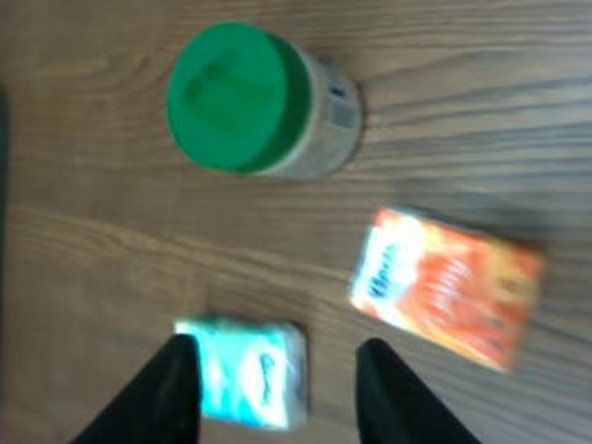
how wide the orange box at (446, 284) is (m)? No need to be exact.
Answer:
Probably around 0.05 m.
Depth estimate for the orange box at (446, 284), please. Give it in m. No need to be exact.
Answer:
Approximately 0.24 m.
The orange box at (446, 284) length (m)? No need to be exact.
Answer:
My estimate is 0.08 m.
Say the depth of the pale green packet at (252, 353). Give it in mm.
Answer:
The depth is 287 mm.
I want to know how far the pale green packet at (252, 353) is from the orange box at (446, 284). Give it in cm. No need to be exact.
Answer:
Best guess: 11 cm.
